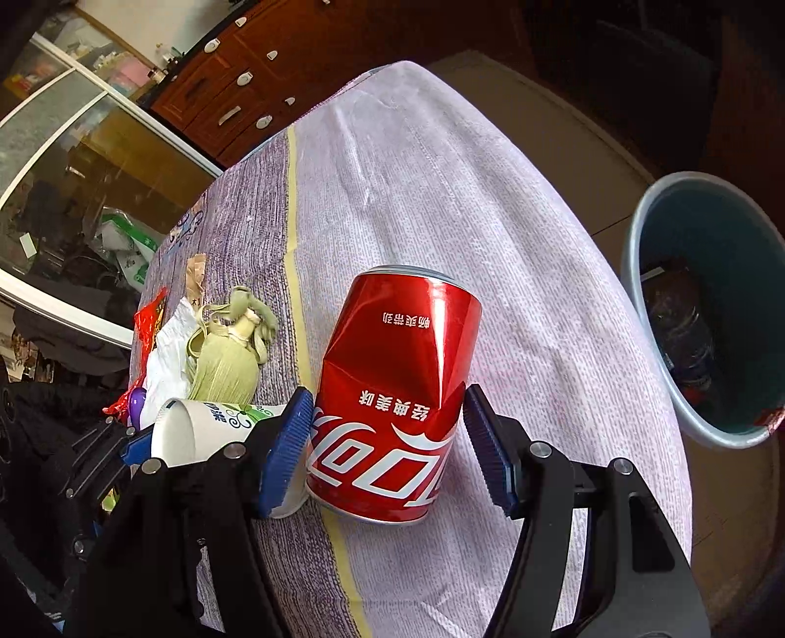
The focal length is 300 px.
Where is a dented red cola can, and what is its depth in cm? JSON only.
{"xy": [396, 364], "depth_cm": 10.2}
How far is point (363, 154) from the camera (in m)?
0.24
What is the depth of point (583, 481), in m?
0.07
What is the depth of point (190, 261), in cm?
27.4
